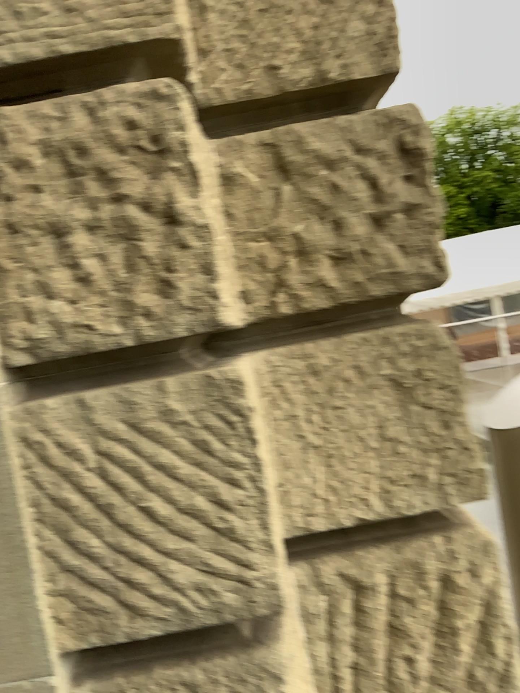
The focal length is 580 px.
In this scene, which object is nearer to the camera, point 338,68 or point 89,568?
point 89,568

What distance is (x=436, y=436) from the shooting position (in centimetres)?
137

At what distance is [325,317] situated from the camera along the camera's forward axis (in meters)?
1.44

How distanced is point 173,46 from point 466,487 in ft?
3.72

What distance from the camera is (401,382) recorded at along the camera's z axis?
137 centimetres

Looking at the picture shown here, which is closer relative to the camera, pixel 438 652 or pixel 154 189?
pixel 154 189

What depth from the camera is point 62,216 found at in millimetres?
991

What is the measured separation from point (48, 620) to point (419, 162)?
121 cm

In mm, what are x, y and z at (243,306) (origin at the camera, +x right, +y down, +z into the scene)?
(-37, -83, 1251)

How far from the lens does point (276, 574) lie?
1016 mm

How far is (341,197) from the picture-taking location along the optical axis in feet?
4.39

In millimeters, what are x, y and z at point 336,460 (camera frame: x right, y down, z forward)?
(177, 274, 1371)

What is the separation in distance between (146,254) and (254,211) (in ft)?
1.42

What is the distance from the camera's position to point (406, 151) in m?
1.33

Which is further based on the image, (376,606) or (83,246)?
(376,606)

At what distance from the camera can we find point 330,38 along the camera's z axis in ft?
4.35

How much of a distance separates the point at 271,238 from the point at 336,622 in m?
0.92

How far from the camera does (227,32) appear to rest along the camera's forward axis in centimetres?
133

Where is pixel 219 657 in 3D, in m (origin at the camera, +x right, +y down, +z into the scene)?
(-0.07, 0.56, 1.03)

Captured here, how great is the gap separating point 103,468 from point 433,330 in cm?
82

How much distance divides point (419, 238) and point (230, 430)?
663 millimetres
